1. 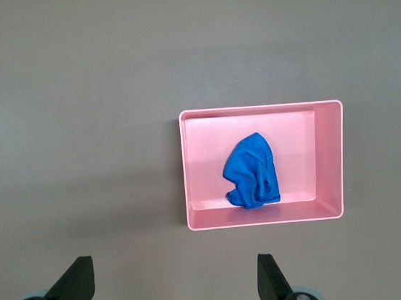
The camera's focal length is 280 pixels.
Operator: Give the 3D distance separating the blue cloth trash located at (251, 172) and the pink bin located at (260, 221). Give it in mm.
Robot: Approximately 109 mm.
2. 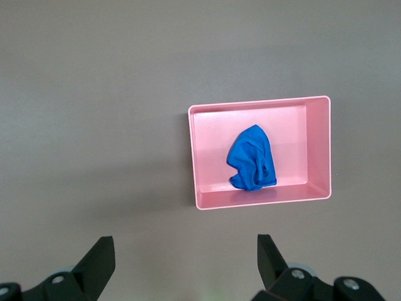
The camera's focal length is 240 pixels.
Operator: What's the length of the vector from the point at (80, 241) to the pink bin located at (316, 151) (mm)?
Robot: About 679 mm, straight-line.
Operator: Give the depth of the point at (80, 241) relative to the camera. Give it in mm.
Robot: That's 672 mm.
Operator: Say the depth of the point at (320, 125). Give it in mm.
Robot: I'd estimate 585 mm.
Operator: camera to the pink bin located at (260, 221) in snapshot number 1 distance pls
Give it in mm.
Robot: Approximately 575 mm.
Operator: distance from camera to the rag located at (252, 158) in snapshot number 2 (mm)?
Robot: Somewhere near 623 mm.
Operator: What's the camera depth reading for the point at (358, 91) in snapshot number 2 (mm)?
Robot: It's roughly 637 mm from the lens.
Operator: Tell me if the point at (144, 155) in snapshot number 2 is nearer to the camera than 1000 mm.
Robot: Yep.
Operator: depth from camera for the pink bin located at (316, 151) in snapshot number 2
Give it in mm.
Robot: 611 mm from the camera.
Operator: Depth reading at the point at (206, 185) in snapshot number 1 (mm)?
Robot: It's 652 mm away.
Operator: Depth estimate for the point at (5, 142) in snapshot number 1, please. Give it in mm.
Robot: I'd say 616 mm.
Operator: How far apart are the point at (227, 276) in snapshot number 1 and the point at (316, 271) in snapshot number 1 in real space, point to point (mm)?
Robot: Straight line: 222 mm.
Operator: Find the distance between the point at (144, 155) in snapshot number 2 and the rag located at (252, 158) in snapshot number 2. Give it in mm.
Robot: roughly 284 mm
